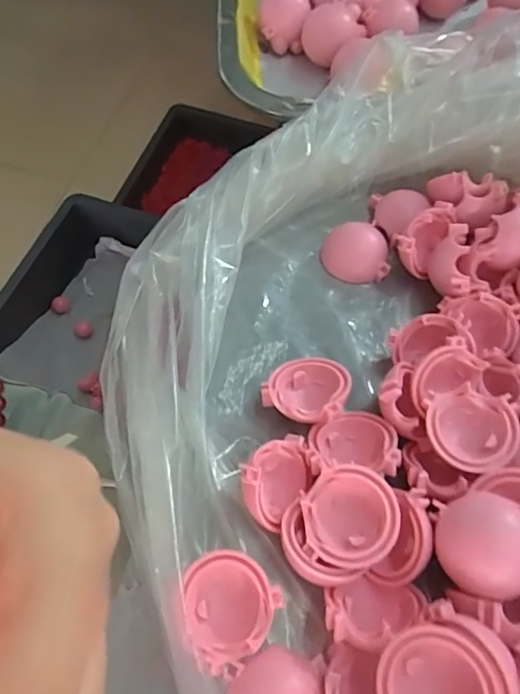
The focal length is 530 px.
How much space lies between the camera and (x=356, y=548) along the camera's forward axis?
6.29 inches

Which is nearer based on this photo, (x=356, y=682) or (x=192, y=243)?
(x=356, y=682)

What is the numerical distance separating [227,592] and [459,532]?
73 mm

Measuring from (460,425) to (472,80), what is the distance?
14.7 cm

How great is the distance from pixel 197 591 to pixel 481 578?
83 mm

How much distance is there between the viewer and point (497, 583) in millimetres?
148

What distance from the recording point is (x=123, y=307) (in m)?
0.210

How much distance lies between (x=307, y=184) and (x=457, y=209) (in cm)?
6.5

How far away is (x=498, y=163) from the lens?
231 mm

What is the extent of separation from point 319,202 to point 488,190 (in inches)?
2.83

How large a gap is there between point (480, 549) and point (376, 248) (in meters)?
0.130

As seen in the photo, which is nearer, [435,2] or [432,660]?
[432,660]

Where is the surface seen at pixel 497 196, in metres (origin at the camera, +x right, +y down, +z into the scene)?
(0.101, -0.064, 0.223)

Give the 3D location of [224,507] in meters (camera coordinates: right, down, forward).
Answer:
(-0.012, 0.055, 0.181)

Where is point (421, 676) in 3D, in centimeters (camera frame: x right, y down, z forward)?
(4.3, 8.8, 14.1)

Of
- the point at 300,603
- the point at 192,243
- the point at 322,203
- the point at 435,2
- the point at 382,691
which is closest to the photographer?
the point at 382,691

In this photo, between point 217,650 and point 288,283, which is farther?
point 288,283

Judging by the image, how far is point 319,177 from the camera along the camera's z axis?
229mm

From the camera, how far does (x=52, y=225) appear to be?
0.961 meters

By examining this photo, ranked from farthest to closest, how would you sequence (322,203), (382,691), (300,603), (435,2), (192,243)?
1. (435,2)
2. (322,203)
3. (192,243)
4. (300,603)
5. (382,691)

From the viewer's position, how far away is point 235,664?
0.153 metres

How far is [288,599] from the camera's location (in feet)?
0.562

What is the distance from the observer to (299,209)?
240 mm
